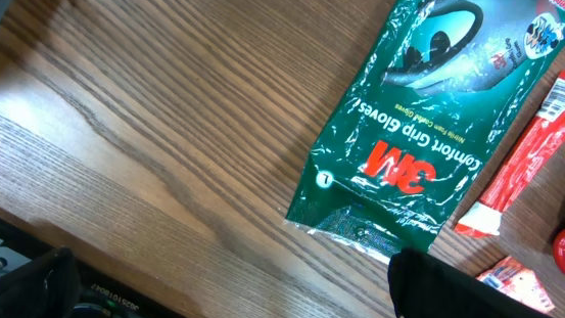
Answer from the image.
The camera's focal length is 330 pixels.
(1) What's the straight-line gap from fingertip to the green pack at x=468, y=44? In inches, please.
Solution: 9.6 inches.
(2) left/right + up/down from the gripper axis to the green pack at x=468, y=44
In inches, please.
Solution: Right: 6.5 inches, then up: 1.4 inches.
